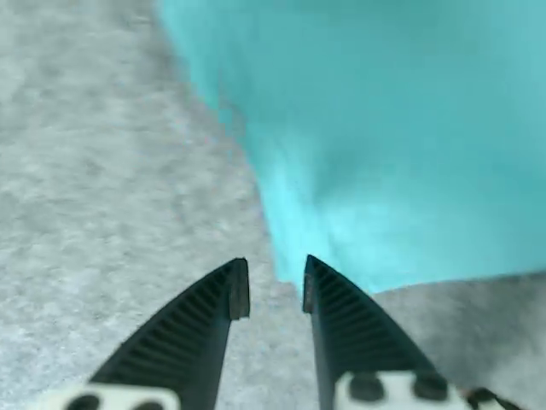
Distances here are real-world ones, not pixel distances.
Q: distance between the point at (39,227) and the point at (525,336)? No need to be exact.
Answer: Somewhere around 25 centimetres.
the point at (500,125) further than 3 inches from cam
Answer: yes
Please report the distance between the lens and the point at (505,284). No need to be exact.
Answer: I'd say 19 centimetres.
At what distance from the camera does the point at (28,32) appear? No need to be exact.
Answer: The camera is 14 centimetres from the point at (28,32).
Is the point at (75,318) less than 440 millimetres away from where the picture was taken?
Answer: yes
